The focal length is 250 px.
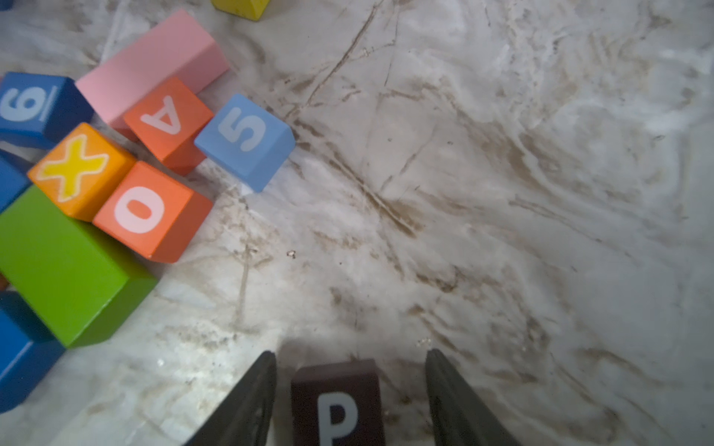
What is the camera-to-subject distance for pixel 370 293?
0.345ft

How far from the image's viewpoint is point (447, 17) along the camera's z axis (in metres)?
0.140

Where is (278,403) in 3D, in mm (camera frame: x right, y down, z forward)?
(-22, 52, 77)

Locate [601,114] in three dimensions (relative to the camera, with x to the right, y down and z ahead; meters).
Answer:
(0.125, -0.050, 0.125)

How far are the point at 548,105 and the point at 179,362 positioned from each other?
0.200 meters

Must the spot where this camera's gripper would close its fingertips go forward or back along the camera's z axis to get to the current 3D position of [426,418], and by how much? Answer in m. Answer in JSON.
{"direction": "back", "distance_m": 0.020}

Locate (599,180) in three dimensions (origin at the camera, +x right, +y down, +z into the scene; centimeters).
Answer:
(11.5, -1.8, 11.6)

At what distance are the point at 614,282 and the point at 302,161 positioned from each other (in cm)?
14.4

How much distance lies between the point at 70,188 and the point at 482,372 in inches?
6.81

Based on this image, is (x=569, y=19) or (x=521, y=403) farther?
(x=569, y=19)

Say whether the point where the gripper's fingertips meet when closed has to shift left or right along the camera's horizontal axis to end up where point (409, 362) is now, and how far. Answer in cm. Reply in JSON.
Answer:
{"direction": "right", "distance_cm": 2.2}

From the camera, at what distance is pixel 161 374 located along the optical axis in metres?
0.098

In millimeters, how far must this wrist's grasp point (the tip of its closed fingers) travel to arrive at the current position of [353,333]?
10

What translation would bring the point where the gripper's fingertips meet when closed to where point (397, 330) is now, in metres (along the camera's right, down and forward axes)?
(0.018, -0.009, 0.006)

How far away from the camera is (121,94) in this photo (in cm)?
11.2

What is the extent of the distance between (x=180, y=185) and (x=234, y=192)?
21 mm

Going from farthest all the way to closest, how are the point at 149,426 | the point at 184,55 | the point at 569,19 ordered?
the point at 569,19 → the point at 184,55 → the point at 149,426

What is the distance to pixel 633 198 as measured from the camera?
11.4 cm

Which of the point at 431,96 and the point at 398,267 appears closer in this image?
the point at 398,267

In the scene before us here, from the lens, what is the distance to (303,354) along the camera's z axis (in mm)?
100

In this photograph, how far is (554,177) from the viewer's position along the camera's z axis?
11.7 cm

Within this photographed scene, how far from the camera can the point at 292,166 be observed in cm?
11.9

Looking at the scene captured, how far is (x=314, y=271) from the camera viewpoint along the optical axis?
4.22 inches

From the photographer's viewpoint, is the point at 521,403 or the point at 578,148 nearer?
the point at 521,403

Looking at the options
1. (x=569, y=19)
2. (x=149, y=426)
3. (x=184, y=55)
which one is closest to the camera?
(x=149, y=426)

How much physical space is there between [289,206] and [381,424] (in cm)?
8.5

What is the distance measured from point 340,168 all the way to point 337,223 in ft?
0.082
